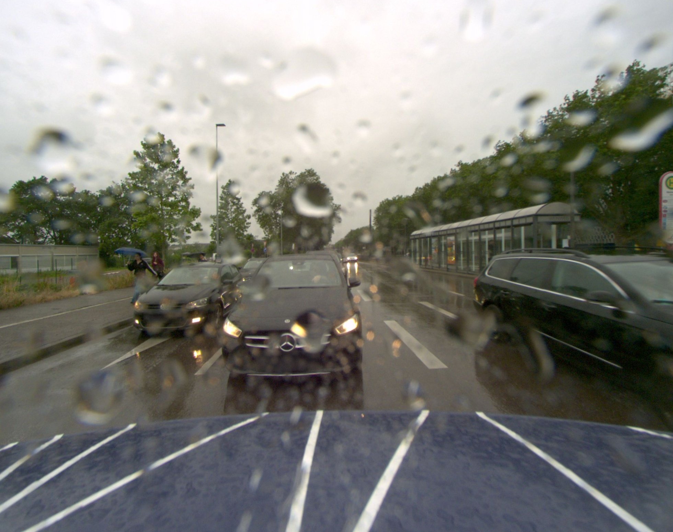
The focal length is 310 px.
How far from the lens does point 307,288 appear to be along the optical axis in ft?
18.6

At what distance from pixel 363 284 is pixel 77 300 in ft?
39.5

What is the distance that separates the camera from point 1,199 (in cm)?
4993

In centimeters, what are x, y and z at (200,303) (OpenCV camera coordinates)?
(-272, 74, 608)

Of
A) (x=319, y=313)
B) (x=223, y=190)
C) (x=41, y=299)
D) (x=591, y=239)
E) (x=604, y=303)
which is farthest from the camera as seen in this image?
(x=591, y=239)

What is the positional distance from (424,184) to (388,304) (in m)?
68.5

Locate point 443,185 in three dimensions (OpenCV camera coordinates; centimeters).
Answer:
(1978, -1516, 5920)

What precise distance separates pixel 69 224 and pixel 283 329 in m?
70.7

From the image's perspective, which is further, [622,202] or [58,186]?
[58,186]

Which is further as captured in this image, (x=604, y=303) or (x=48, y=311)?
(x=48, y=311)

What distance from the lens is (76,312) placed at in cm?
850

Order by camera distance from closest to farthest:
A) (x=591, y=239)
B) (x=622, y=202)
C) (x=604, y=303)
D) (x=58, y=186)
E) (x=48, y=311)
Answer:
(x=604, y=303) < (x=48, y=311) < (x=622, y=202) < (x=58, y=186) < (x=591, y=239)

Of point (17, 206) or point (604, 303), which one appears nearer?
point (604, 303)

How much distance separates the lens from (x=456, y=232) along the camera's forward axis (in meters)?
19.5

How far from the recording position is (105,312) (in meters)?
8.66

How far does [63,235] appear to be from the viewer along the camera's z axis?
54.1 meters

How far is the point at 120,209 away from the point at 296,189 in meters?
32.0

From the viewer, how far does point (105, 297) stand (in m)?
11.3

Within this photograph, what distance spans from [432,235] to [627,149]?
19.9 metres

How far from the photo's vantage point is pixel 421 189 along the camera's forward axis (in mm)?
65169

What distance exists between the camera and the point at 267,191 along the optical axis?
58.6 m

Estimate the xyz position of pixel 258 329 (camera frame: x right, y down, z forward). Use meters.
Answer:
(-0.89, 0.71, 3.49)

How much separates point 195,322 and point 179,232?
45.3 feet
